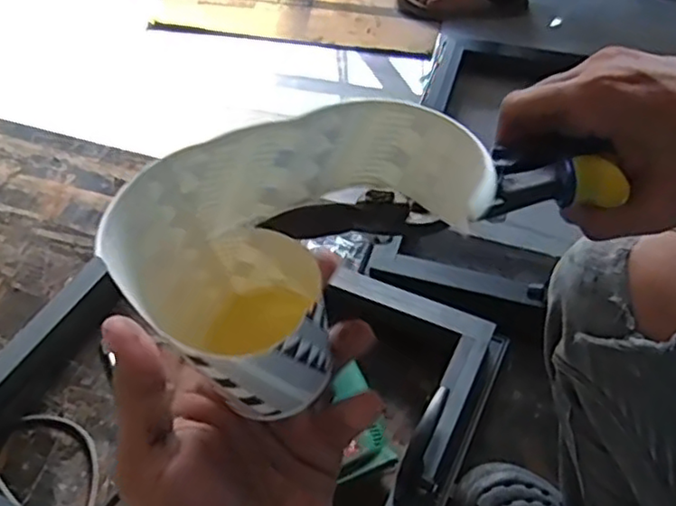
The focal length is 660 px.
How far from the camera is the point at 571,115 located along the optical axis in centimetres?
30.3

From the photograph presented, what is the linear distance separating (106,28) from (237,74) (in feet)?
1.226

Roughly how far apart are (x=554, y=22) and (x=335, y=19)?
47.4 cm

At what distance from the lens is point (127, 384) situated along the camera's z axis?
24.8cm

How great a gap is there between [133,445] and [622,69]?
10.21 inches

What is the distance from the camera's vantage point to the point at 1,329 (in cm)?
95.1

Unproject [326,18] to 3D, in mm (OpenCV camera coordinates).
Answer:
(-23, -479, 1349)

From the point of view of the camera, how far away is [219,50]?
1330mm

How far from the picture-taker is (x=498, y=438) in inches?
32.53

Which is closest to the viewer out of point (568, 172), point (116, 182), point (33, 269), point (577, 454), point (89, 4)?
point (568, 172)

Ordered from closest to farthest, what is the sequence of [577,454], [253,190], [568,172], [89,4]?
[253,190], [568,172], [577,454], [89,4]

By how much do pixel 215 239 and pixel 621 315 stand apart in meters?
0.299

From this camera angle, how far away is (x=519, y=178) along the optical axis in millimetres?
296

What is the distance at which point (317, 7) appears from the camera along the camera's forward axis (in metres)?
1.372

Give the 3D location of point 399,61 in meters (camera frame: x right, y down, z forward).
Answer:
(0.118, -0.369, 1.275)

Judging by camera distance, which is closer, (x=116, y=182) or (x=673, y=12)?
(x=116, y=182)

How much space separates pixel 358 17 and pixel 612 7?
0.540 meters

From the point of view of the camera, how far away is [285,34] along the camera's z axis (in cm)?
133.0

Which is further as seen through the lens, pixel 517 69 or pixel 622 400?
pixel 517 69

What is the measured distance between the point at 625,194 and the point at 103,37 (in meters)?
1.379

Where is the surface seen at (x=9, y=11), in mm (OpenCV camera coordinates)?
(-746, -549, 1502)

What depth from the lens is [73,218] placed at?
1.070 metres

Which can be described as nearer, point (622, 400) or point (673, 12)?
point (622, 400)
